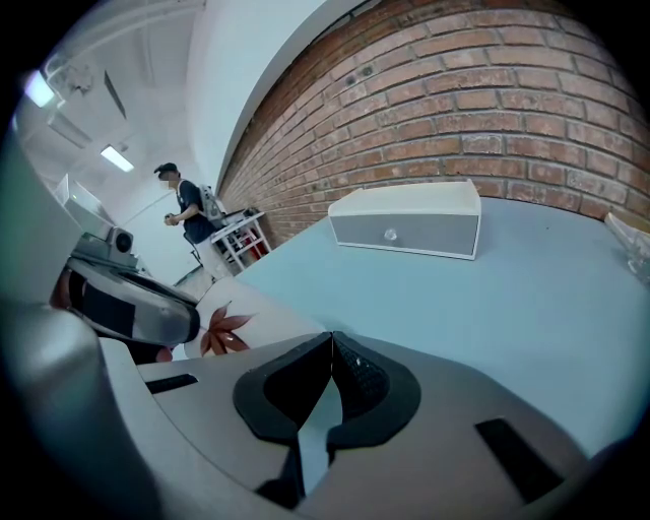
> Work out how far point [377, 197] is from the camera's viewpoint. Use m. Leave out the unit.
0.270
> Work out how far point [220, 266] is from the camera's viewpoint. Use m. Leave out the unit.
1.436
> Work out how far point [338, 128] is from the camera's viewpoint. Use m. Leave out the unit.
0.480
